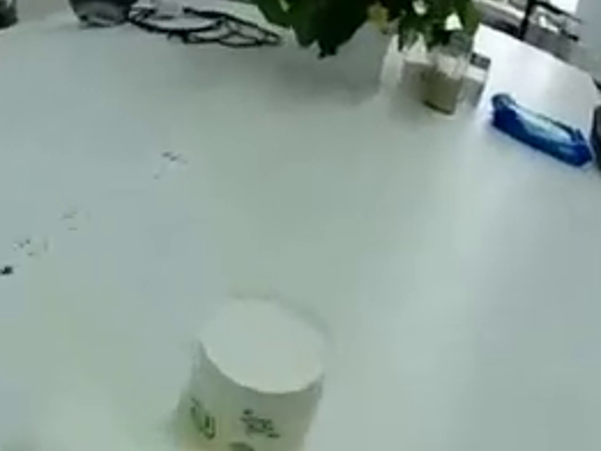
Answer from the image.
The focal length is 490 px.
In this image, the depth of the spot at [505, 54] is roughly 50.8 in.
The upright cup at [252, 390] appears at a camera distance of 6.7 in.
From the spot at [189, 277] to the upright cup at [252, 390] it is 6.6 in.
